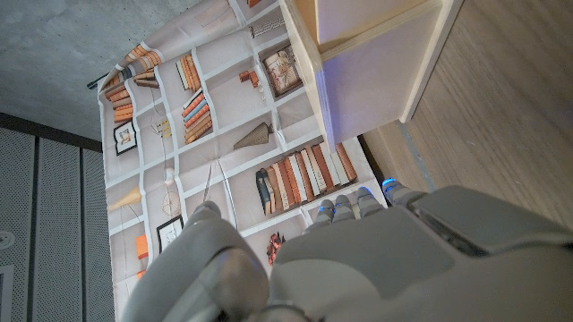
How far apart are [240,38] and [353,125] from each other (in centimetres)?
61.2

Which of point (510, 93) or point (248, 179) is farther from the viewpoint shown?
point (248, 179)

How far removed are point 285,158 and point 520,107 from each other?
46.1 centimetres

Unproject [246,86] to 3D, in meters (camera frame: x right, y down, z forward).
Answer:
(-0.134, -0.256, 0.651)

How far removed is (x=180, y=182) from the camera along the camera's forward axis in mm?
628

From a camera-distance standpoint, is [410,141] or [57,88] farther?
[57,88]

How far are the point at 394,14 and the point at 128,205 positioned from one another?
0.83m

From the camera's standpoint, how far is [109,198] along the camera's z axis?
69.4cm

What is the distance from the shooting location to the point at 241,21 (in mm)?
696

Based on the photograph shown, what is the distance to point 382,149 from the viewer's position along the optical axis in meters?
0.41

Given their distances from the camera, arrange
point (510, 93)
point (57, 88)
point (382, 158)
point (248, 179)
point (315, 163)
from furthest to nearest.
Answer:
point (57, 88) > point (248, 179) > point (315, 163) > point (382, 158) > point (510, 93)

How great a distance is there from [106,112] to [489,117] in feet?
3.58

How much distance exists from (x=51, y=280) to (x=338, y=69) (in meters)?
1.55

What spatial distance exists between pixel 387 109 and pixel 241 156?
0.44 m

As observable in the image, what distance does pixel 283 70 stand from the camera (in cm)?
62.1

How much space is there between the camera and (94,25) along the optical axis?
80.6cm

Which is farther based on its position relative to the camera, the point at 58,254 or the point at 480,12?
the point at 58,254

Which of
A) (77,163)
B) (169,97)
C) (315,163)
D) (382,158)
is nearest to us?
(382,158)

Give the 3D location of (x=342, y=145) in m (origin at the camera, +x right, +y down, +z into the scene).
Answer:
(0.143, -0.062, 0.517)

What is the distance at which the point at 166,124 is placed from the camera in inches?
27.55

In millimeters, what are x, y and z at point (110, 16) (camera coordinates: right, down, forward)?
(-710, -570, 797)

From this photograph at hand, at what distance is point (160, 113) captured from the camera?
712 mm

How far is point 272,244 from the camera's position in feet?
1.70
